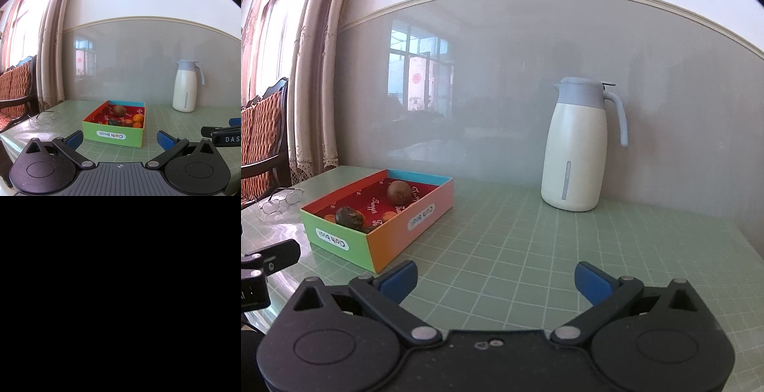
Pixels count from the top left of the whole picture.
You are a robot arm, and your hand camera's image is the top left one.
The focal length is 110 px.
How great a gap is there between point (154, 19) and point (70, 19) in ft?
2.02

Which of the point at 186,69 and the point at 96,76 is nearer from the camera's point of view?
the point at 186,69

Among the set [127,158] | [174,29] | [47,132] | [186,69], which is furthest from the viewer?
[174,29]

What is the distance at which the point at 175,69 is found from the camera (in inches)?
22.42

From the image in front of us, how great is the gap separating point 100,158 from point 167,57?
0.60m

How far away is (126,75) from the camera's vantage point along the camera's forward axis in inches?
25.39

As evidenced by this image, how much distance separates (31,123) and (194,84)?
0.76m

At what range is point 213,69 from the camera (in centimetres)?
49.9

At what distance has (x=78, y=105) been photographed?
61.8 centimetres

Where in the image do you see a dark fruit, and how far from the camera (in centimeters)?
(114, 122), 29.5 centimeters

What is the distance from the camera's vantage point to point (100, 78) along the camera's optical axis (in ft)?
2.25

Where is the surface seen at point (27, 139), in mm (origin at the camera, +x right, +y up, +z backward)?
(-297, -113, -254)

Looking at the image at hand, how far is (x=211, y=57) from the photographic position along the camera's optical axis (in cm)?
48.4

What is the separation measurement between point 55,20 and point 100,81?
0.60m

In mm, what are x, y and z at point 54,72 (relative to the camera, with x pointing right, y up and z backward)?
(-469, 221, -675)

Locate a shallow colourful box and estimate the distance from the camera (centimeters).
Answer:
(114, 135), 27.5 centimeters

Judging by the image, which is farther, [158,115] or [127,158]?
[158,115]

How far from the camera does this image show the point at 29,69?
0.65m

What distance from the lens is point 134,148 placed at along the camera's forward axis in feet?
0.88

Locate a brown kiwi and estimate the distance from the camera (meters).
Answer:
(119,110), 0.446 meters
